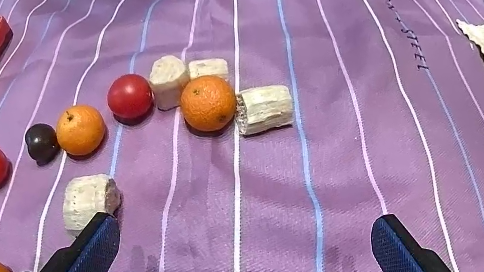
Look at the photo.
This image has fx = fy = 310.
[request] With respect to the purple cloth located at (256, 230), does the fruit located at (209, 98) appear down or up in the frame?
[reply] up
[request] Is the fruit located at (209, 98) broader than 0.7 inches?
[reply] yep
